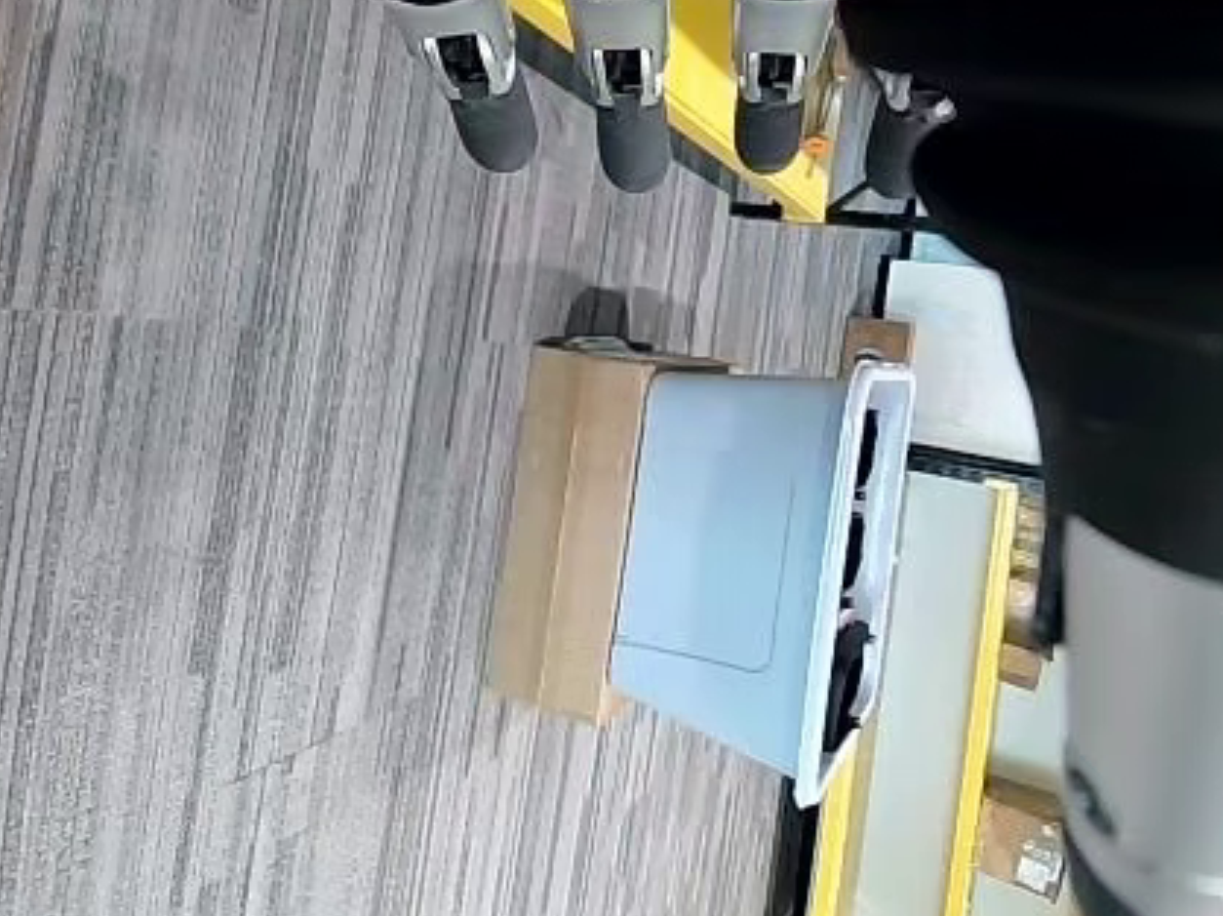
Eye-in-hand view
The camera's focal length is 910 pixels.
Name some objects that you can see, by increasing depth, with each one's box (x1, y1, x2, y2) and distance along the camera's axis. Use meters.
- light blue plastic bin: [612, 363, 913, 805], 0.991 m
- brown cardboard box: [489, 345, 726, 726], 1.069 m

